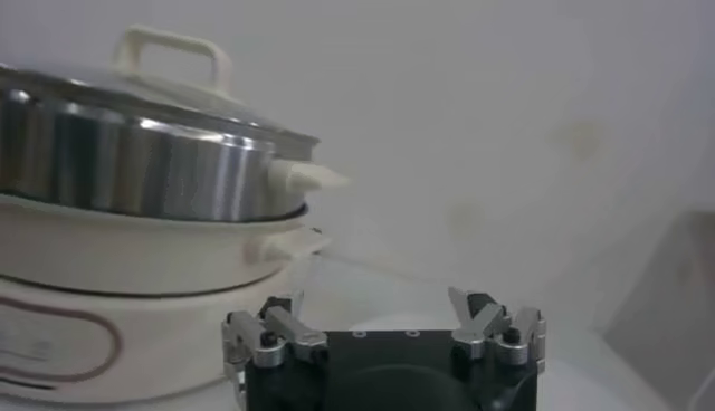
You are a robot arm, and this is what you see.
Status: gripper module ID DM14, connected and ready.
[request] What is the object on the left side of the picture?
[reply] It is an electric cooking pot with a steel steamer section and a lid on top.
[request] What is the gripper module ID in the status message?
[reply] DM14
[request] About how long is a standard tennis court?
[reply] A standard tennis court is about 23.8 metres long.
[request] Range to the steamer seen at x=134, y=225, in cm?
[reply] 22.8cm
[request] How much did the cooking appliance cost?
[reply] I can't tell its price from the photo.
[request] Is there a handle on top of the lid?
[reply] Yes, there is a pale handle on top of the lid.
